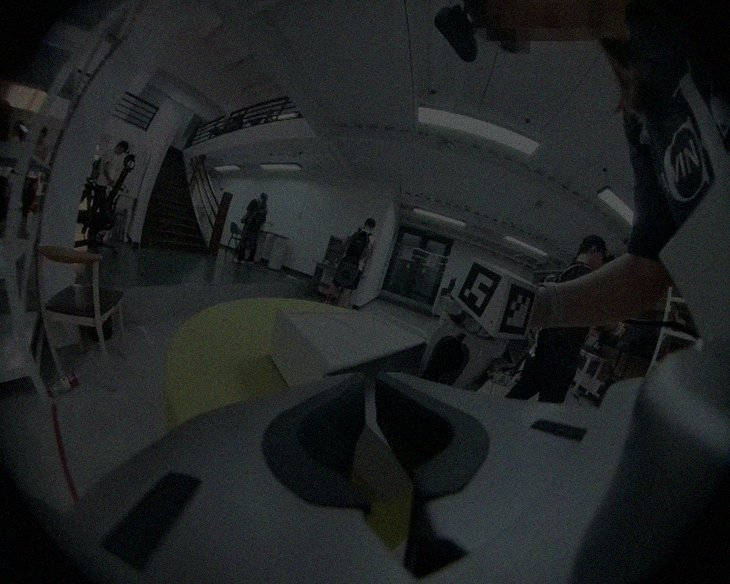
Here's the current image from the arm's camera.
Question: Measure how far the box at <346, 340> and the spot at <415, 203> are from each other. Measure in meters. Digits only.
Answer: 4.52

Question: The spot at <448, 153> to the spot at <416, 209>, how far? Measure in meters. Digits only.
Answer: 1.91

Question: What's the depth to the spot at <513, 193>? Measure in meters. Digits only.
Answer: 2.29

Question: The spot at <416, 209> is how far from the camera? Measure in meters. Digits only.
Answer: 3.80

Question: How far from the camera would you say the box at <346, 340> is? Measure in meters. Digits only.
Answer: 0.25

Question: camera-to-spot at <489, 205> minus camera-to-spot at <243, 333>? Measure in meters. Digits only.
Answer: 2.71

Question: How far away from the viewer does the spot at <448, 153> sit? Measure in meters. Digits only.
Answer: 1.90

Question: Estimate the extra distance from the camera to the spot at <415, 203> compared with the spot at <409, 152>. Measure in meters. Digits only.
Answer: 1.58

